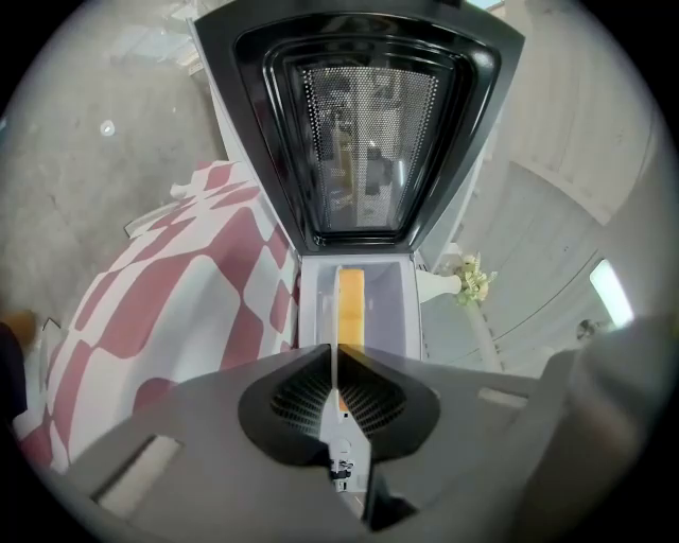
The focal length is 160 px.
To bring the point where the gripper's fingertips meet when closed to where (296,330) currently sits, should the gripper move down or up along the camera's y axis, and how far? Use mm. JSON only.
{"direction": "down", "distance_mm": 83}

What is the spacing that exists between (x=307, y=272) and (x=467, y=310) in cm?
269.6

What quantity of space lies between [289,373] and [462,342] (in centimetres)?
330.4

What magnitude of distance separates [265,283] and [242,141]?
0.169 metres

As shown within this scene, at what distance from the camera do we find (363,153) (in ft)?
0.474

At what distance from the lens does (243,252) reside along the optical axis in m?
0.158

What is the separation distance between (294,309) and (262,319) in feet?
0.450

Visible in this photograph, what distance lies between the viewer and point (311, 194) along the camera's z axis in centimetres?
19.6

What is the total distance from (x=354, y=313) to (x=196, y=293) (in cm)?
12.4

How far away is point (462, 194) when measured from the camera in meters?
1.044

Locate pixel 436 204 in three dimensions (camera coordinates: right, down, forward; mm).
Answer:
(132, -85, 185)

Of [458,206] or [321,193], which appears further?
[458,206]

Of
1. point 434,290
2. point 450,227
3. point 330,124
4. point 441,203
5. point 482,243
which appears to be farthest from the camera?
point 482,243

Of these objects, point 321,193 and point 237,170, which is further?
point 237,170

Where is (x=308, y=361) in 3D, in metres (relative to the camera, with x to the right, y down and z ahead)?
(-0.016, 0.053, 0.083)

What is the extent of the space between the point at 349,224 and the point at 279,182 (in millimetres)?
129

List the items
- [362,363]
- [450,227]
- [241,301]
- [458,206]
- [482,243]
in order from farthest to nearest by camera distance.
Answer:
1. [482,243]
2. [450,227]
3. [458,206]
4. [241,301]
5. [362,363]

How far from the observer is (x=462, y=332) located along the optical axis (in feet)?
7.394

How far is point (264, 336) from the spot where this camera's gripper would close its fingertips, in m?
0.142

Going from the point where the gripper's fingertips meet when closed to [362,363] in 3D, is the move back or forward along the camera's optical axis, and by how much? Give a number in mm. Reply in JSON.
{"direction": "back", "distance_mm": 29}

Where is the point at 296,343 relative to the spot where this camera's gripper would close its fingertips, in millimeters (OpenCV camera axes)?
(-96, 111, 216)

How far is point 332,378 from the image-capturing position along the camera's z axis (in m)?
0.104

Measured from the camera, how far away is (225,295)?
12.8cm

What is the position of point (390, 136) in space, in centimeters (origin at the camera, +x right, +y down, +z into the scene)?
(5.2, -12.7, 12.5)

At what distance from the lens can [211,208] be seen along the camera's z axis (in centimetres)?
16.6

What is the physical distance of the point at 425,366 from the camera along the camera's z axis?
0.066m

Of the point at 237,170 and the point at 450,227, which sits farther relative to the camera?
the point at 450,227
